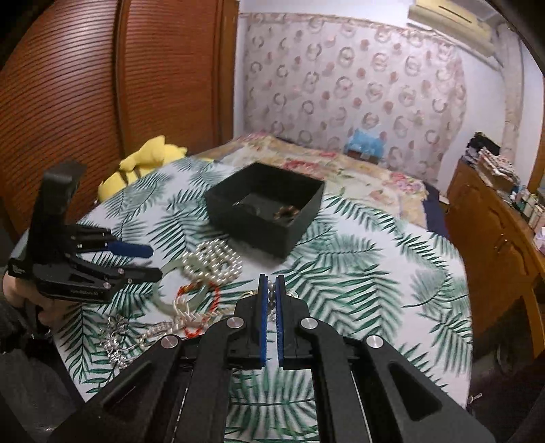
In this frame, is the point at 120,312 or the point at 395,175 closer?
the point at 120,312

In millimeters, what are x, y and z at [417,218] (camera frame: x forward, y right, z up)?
(856, 725, 57)

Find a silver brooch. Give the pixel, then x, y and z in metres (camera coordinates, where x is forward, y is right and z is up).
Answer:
(112, 334), at (0.158, -0.172, -0.114)

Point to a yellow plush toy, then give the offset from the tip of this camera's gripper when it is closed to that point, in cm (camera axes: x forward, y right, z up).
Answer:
[146,160], offset (52.6, -46.6, 29.7)

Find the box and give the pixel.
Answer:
(266, 211)

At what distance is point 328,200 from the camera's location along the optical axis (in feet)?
1.21

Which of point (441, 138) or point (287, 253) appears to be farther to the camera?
point (441, 138)

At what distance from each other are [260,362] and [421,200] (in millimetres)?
1321

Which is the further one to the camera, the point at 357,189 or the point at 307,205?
the point at 357,189

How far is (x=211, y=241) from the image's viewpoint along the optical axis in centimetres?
27.6

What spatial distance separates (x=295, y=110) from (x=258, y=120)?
467 millimetres

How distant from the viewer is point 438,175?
1533 mm

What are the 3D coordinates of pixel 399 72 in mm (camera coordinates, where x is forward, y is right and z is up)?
(1215, 1157, 1420)

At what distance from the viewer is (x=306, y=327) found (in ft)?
0.25

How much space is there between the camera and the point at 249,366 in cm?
6.6

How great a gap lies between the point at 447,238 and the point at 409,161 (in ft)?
3.97

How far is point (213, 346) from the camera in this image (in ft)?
0.21

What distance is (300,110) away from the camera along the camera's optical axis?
1.88 m

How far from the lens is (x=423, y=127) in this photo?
1.38 meters

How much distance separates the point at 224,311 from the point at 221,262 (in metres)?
0.06
